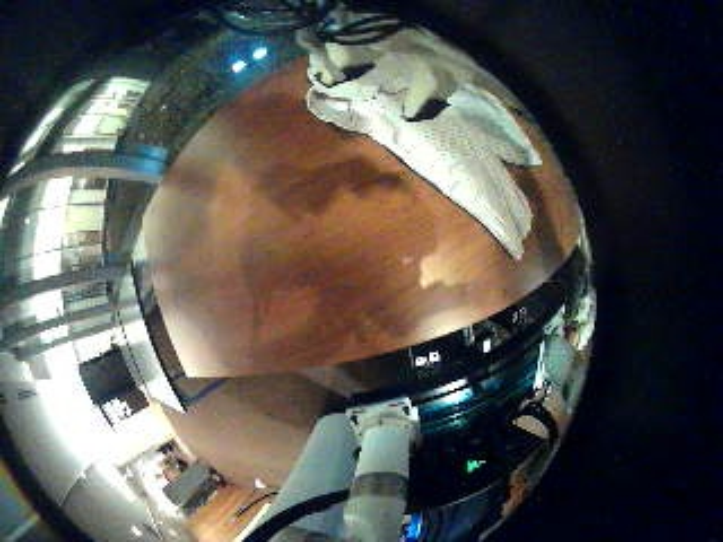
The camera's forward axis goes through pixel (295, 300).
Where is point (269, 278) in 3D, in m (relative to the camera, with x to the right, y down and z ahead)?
(-0.038, -0.034, 0.262)

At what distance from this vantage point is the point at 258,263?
0.872 feet

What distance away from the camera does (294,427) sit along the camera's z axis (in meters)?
1.272

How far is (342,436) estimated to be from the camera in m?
0.775

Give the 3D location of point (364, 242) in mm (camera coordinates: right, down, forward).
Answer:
(88, -72, 194)

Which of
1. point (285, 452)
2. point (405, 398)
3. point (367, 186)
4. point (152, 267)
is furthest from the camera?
point (285, 452)

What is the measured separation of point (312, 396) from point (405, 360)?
2.248 feet

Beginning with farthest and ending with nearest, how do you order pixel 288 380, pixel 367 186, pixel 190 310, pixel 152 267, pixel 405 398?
pixel 288 380 > pixel 152 267 > pixel 190 310 > pixel 405 398 > pixel 367 186

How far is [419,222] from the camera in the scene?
0.527 ft

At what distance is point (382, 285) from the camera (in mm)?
195

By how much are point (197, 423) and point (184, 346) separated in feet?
9.323

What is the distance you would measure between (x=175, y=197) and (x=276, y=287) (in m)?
0.395

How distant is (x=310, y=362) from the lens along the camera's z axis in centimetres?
25.9

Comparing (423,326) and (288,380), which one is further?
(288,380)

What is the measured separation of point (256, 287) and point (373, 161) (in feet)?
0.837

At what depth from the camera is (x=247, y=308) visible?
0.294 m

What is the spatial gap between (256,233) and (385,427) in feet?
1.368

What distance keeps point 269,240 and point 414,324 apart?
0.234m

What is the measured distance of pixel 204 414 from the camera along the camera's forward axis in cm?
192.9

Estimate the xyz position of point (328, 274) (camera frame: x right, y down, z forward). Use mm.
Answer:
(46, -35, 222)

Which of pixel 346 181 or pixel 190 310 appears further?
pixel 190 310

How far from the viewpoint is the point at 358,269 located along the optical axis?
0.205m

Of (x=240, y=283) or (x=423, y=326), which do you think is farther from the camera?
(x=240, y=283)
